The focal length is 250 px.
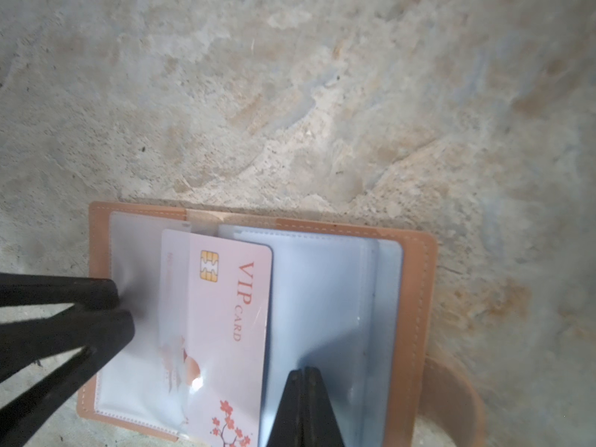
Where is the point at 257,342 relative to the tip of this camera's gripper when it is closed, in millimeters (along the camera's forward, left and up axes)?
(10, 18, 11)

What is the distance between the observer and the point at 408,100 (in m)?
0.089

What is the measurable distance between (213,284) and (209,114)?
6.9 cm

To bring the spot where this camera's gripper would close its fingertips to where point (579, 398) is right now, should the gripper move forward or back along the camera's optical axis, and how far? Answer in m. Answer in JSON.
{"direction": "back", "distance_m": 0.017}

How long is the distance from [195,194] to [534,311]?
0.135 m

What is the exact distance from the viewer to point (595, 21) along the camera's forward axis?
0.074 m

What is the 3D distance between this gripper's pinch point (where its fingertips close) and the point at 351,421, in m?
0.025

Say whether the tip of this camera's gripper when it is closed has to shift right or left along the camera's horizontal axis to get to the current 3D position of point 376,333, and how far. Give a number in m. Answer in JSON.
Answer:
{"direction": "right", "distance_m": 0.028}

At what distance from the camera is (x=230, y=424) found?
0.105 meters

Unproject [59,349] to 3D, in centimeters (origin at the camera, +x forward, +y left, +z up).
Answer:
(8.7, 8.3, -4.1)

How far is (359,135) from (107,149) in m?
0.124

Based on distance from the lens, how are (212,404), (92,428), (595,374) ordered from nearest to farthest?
(595,374), (212,404), (92,428)

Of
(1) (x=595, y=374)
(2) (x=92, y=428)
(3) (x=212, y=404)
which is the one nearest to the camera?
(1) (x=595, y=374)

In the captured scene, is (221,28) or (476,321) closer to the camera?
(476,321)

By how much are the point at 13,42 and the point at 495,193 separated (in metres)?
0.246

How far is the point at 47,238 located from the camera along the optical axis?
0.485 ft

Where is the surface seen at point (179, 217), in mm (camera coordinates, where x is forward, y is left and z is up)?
(117, 54, 2)

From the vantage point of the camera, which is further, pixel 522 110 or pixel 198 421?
pixel 198 421

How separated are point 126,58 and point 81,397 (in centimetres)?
16.9

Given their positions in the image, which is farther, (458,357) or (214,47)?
(214,47)

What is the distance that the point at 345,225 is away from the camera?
95mm

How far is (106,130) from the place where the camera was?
0.131 m

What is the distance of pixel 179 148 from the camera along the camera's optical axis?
0.118 metres

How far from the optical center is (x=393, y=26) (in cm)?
9.0

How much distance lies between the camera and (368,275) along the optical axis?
0.090 meters

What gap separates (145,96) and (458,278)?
151 millimetres

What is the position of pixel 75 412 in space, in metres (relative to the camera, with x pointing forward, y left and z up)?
(0.145, 0.133, -0.106)
